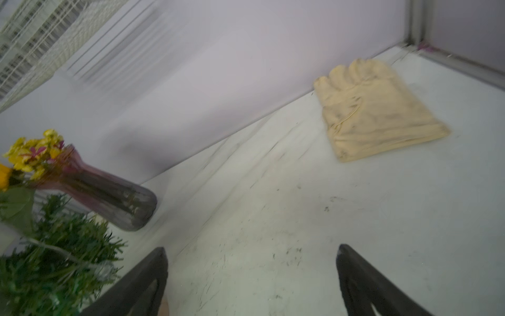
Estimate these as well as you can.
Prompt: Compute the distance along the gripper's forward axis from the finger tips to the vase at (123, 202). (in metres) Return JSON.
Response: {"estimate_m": 0.255}

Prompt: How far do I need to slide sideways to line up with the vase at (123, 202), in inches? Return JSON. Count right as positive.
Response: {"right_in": -11.6}

